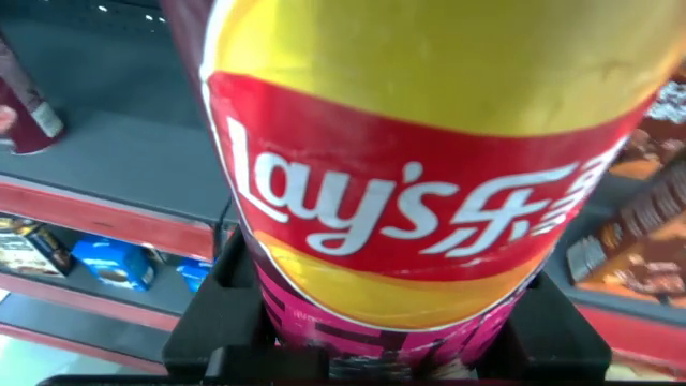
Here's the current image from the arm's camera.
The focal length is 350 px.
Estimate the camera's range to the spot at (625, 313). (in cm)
33.7 centimetres.
